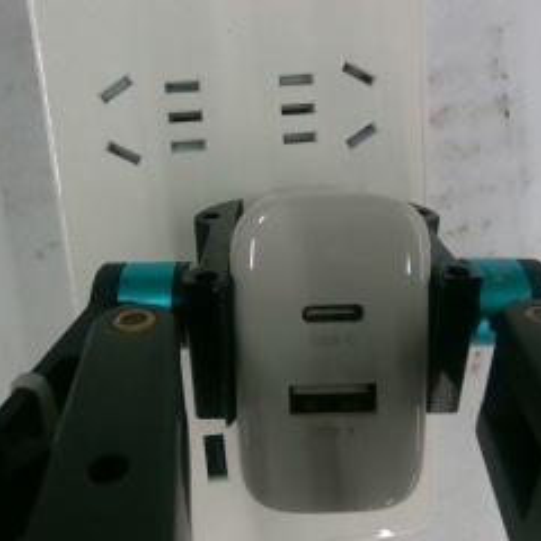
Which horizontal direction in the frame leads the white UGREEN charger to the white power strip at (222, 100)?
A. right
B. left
B. left
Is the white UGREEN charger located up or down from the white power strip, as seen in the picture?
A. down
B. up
A. down
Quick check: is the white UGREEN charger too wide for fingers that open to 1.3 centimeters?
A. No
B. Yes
B. Yes
